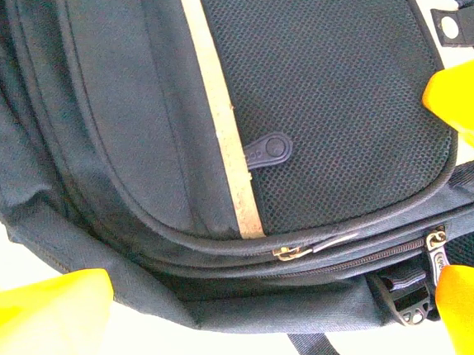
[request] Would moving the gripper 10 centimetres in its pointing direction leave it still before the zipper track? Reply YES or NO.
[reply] NO
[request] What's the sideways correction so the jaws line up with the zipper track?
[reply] 8.2 centimetres to the right
